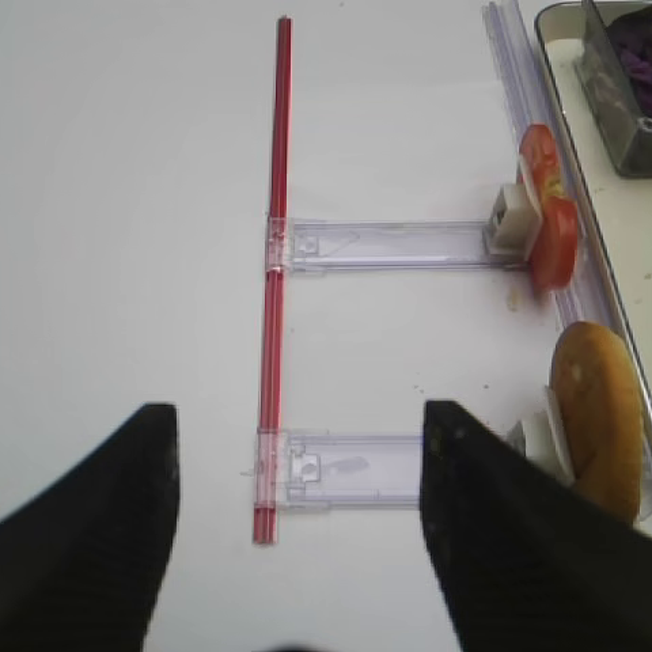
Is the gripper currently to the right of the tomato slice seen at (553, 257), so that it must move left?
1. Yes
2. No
2. No
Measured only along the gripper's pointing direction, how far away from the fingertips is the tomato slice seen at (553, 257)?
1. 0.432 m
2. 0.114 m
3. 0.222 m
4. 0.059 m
3. 0.222 m
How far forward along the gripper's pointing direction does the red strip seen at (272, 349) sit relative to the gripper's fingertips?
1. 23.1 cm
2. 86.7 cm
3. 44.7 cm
1. 23.1 cm
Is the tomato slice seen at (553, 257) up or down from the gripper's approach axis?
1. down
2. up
1. down
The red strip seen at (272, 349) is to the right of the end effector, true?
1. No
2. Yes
1. No
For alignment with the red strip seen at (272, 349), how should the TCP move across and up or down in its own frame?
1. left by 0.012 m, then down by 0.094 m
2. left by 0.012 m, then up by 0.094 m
1. left by 0.012 m, then down by 0.094 m
